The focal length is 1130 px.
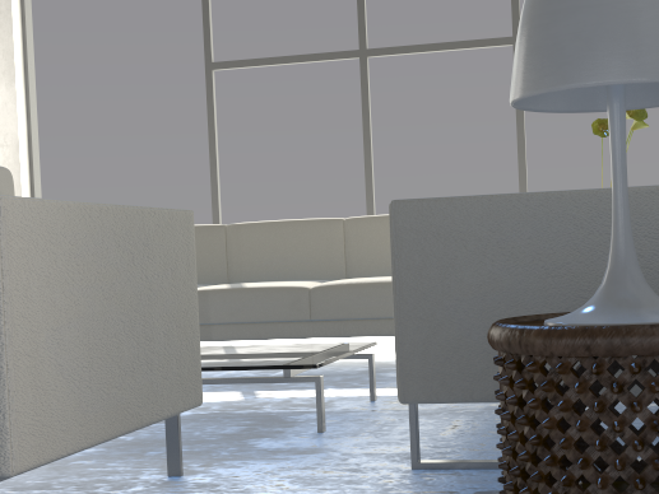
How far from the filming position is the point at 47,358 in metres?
1.88

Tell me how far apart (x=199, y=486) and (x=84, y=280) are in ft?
1.99

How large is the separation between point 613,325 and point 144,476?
1.29 meters

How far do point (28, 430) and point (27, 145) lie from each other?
610 centimetres

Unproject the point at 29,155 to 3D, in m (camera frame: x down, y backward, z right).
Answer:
(-0.60, -7.65, -1.99)

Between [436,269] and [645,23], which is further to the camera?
[436,269]

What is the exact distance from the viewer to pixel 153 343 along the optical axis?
229cm

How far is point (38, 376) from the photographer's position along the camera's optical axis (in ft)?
6.07

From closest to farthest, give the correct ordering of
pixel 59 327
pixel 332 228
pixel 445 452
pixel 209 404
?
pixel 59 327
pixel 445 452
pixel 209 404
pixel 332 228

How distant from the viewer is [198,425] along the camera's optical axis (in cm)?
331

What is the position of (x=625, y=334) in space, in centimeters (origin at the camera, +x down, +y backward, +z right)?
(13, -162, 43)

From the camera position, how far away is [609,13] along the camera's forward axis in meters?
1.69

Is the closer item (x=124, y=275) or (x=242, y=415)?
(x=124, y=275)

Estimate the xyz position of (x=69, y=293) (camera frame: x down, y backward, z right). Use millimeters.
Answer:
(81, -1964, -446)

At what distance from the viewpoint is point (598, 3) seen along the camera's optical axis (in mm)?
1700

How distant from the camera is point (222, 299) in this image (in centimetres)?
464

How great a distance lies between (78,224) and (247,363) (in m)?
1.21

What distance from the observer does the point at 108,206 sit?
83.8 inches

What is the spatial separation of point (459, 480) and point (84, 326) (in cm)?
84

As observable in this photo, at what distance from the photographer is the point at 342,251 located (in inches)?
202

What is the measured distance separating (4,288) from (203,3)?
585 cm

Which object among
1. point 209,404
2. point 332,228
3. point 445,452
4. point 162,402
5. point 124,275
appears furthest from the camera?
point 332,228

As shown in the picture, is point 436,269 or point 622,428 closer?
point 622,428
